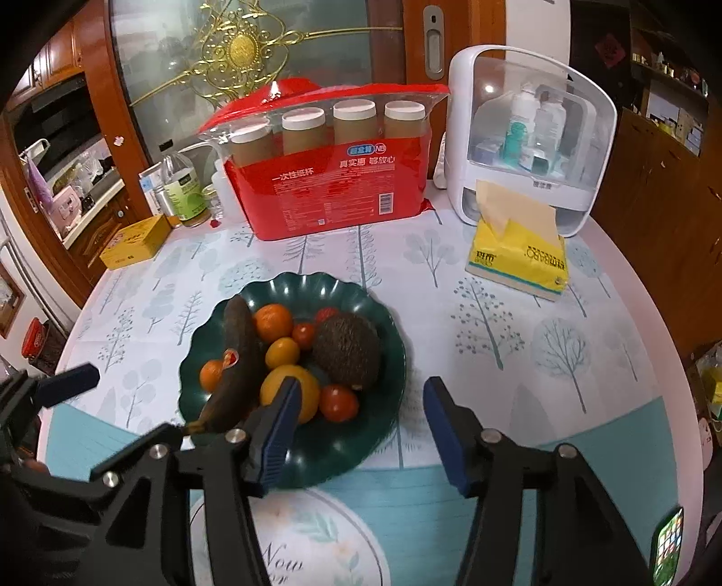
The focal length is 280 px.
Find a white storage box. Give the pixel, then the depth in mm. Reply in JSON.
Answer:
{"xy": [533, 140], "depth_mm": 310}

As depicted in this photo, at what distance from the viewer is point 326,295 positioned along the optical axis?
0.315 m

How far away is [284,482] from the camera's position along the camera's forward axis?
18.7 cm

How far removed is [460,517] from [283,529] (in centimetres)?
15.4

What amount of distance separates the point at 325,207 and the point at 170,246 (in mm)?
348

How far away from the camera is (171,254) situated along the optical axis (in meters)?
0.439

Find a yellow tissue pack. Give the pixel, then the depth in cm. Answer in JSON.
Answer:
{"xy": [519, 253], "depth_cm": 28.7}

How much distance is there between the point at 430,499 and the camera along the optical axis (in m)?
0.191

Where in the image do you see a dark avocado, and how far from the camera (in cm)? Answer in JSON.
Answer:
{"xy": [348, 352], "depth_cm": 22.5}

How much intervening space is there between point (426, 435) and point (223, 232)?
0.468 metres

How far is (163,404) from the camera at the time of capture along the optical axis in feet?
0.835

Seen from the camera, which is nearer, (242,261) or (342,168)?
(342,168)

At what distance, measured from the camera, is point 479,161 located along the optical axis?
1.021 feet

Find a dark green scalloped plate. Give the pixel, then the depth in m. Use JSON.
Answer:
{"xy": [343, 446], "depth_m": 0.215}

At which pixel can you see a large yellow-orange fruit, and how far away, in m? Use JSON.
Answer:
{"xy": [312, 392], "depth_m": 0.219}

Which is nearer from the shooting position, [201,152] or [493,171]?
[493,171]

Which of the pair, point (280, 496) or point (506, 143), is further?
point (506, 143)

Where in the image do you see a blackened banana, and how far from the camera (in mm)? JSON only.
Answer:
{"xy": [237, 361], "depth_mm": 225}

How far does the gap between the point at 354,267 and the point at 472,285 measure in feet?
0.514

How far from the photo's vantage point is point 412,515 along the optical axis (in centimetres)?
18.3

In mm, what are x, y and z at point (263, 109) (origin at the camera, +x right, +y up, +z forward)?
(-122, 248, 258)

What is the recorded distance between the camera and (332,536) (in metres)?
0.175

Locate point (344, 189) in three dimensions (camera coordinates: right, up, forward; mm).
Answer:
(-25, 167, 356)
